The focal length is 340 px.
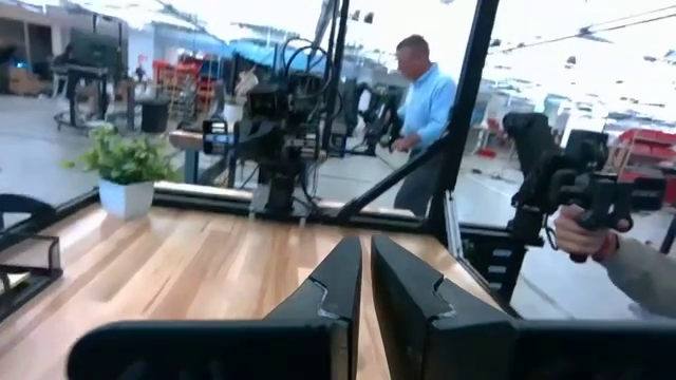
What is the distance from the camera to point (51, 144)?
3849 millimetres

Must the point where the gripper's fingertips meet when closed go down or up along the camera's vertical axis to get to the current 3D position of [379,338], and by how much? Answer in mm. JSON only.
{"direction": "down", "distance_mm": 159}

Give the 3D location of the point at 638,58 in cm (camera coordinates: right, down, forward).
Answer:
(282.0, -127.0, 320.3)

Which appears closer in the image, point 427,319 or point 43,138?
point 427,319

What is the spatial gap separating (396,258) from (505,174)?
4677 millimetres

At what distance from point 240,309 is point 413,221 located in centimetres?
50.5

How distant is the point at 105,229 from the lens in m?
0.575

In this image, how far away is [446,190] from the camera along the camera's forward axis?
2.507ft

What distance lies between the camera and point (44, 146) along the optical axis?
3.727 meters

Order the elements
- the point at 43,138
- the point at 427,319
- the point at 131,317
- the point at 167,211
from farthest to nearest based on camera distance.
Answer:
the point at 43,138 → the point at 167,211 → the point at 131,317 → the point at 427,319

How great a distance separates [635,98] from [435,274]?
4.388 metres

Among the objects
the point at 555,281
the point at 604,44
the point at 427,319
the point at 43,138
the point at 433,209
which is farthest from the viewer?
the point at 43,138

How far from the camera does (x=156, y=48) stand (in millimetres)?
4214

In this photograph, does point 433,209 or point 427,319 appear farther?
point 433,209

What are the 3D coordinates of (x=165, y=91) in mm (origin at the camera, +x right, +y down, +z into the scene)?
(-2225, -1293, 4328)

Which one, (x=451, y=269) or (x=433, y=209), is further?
(x=433, y=209)

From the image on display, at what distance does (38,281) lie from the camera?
40.8cm

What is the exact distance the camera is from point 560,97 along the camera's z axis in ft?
12.193

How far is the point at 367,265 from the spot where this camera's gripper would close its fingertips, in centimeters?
49.1

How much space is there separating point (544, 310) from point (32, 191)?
151.50 inches

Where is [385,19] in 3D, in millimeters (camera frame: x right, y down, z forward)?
(375, -1451, 2849)

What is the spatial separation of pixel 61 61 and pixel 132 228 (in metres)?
5.050

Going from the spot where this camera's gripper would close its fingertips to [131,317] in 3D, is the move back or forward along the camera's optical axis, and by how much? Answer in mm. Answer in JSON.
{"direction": "forward", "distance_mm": 273}

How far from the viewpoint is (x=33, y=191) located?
2.665m

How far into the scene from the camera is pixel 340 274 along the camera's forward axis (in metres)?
0.075

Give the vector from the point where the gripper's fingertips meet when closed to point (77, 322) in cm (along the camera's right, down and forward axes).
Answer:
(-29.1, 12.0, 25.3)

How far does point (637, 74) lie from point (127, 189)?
4.301 m
